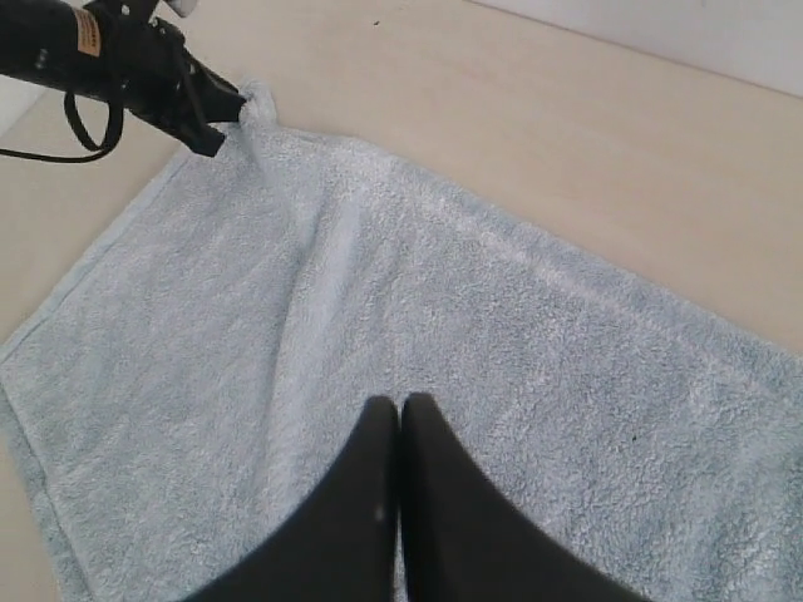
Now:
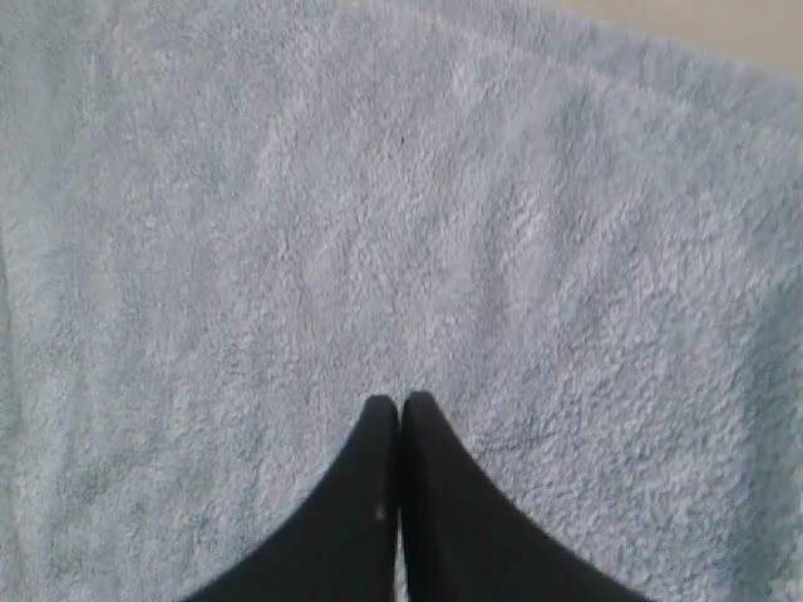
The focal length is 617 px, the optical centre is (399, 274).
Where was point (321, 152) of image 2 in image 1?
[557, 432]
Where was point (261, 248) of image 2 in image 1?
hidden
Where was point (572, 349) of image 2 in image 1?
out of view
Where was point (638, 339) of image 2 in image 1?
out of view
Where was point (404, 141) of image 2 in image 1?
[637, 443]
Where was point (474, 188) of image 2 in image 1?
[703, 507]
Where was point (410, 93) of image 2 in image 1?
[649, 404]
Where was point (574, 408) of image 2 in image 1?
out of view
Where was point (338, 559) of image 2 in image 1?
on the gripper
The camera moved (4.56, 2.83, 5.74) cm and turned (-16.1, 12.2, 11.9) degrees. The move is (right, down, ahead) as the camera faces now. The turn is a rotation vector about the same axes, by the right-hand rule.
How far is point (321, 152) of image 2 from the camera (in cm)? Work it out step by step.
In image 1: (557, 432)
Lens distortion: small
Corrected for the turn = (557, 432) rotated by (16.1, -12.2, -11.9) degrees = (430, 233)
Disparity in x = 430 - 321 = 109 px
Pixels from centre = 430 - 399 = 31 px
Depth = (focal length * move right - pixels from centre * move ahead) / disparity = (617 * 4.56 - 31 * 5.74) / 109 = (2813.52 - 177.94) / 109 = 2635.58 / 109 = 24.2 cm
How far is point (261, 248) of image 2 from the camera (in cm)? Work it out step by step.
In image 1: hidden, so can't triangulate
Depth by eye: about 25.1 cm
